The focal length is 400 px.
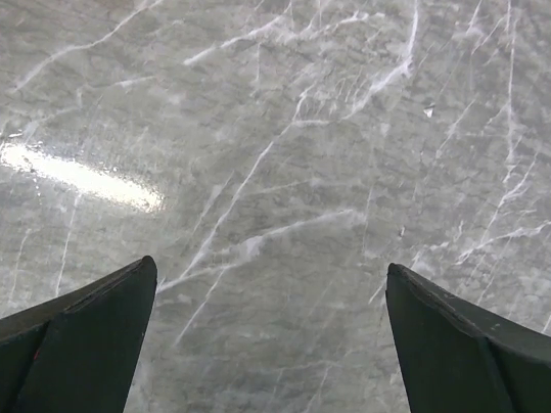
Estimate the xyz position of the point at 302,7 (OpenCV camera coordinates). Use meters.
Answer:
(0.020, -0.149, 0.304)

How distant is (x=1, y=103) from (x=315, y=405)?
276 millimetres

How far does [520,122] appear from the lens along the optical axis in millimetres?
361

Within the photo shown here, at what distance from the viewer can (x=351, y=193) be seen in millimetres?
300

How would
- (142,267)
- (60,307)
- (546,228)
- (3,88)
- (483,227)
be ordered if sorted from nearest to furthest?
1. (60,307)
2. (142,267)
3. (3,88)
4. (483,227)
5. (546,228)

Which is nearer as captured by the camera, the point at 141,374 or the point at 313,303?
the point at 141,374

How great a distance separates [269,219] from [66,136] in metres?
0.136

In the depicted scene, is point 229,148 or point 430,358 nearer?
point 430,358

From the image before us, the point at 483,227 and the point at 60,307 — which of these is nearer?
the point at 60,307

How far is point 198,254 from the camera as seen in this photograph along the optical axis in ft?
0.857

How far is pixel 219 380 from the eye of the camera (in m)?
0.256

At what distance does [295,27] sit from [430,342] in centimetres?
26.2

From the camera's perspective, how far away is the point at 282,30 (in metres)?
0.297

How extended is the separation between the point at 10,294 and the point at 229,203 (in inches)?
5.42

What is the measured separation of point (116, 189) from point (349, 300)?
177mm

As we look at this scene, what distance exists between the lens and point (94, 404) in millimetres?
103

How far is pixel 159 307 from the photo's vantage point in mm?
250

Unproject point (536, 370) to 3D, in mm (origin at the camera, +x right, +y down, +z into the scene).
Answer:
(40, 25, 58)

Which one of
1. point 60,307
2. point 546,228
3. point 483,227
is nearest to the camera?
point 60,307

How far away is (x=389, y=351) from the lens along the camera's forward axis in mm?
296

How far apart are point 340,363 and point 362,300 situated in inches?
1.90

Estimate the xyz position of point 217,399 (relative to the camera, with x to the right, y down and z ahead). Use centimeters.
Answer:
(-3.8, 12.5, 25.4)

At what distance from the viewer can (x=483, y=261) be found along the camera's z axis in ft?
1.087
